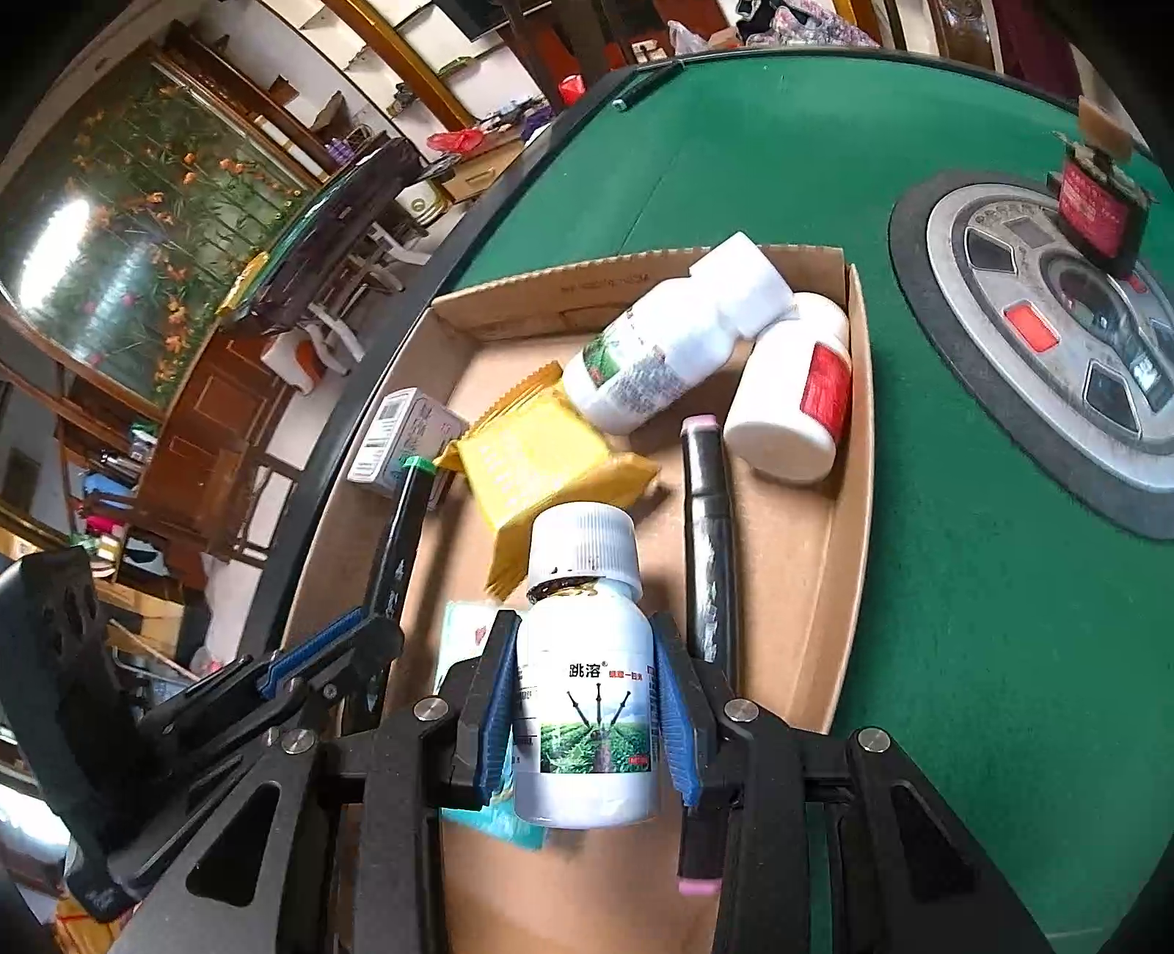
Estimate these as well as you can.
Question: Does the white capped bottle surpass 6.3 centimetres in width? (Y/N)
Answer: N

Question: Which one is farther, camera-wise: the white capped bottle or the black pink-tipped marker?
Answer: the black pink-tipped marker

